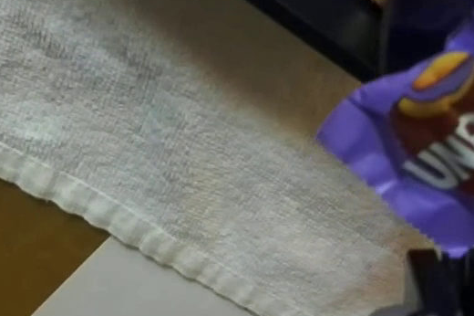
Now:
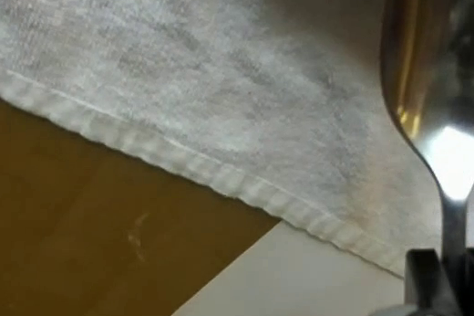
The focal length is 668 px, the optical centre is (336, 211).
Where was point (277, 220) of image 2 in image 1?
[104, 233]
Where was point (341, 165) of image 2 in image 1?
[164, 166]
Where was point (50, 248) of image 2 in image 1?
out of view
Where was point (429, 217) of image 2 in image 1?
[286, 243]
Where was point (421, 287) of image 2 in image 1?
on the gripper
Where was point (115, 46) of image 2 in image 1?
out of view
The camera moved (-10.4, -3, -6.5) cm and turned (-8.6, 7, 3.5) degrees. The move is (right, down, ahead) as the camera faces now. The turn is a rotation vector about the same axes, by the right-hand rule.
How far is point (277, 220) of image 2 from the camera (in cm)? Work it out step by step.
Same point in image 1: (104, 233)
Lens distortion: small
Without the rotation = (104, 233) rotated by (8.6, -7, -3.5) degrees = (5, 148)
Parallax in x = 5 - 277 = -272 px
Pixels from centre = 5 - 336 = -331 px
Depth = (focal length · move right - pixels from centre · move ahead) / parallax = (668 · (-10.4) - (-331) · (-6.5)) / (-272) = (-6947.2 - 2151.5) / (-272) = -9098.7 / (-272) = 33.5 cm
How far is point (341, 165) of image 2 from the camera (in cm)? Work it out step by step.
Same point in image 1: (164, 166)
Lens distortion: small
Without the rotation = (164, 166) rotated by (8.6, -7, -3.5) degrees = (63, 73)
Parallax in x = 63 - 341 = -278 px
Pixels from centre = 63 - 336 = -273 px
Depth = (focal length · move right - pixels from centre · move ahead) / parallax = (668 · (-10.4) - (-273) · (-6.5)) / (-278) = (-6947.2 - 1774.5) / (-278) = -8721.7 / (-278) = 31.4 cm
